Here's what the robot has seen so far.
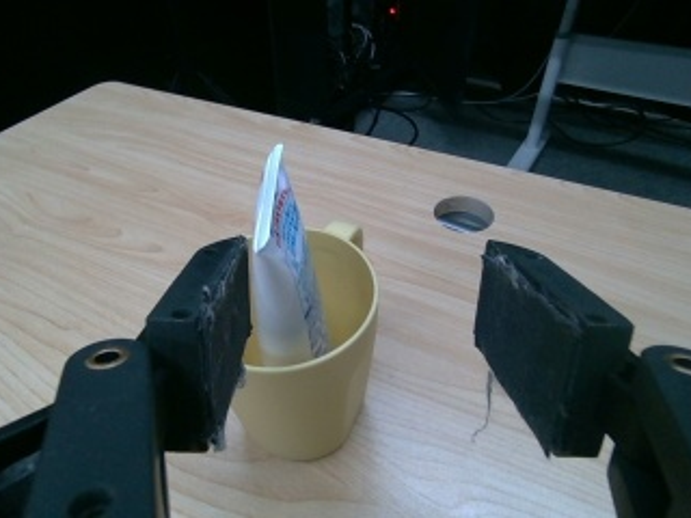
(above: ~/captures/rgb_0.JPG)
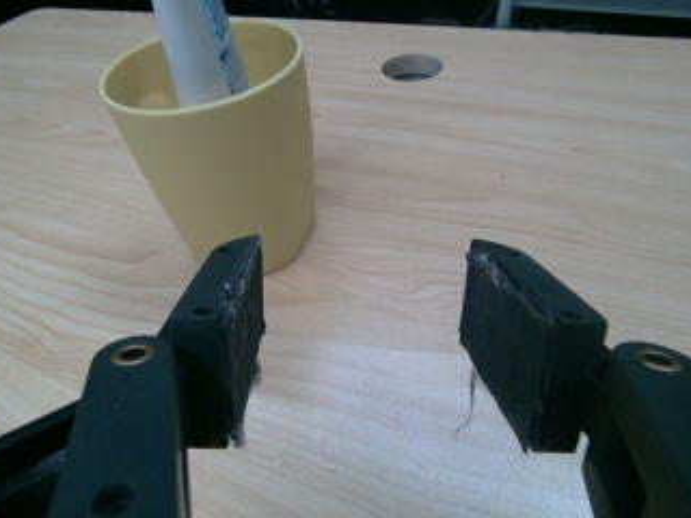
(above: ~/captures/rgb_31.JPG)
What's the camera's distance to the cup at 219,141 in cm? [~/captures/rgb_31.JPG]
17.5
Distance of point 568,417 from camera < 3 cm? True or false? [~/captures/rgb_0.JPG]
False.
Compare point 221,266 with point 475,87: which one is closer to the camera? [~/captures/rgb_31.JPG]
point 221,266
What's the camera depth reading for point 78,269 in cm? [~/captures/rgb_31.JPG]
26.0
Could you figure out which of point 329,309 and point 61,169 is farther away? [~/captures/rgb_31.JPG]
point 61,169
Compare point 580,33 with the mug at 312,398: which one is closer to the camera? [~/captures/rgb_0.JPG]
mug at 312,398
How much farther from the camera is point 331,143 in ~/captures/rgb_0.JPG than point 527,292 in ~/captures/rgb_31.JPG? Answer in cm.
41.8
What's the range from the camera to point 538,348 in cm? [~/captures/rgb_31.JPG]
7.6
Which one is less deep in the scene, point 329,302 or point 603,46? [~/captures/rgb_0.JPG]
point 329,302
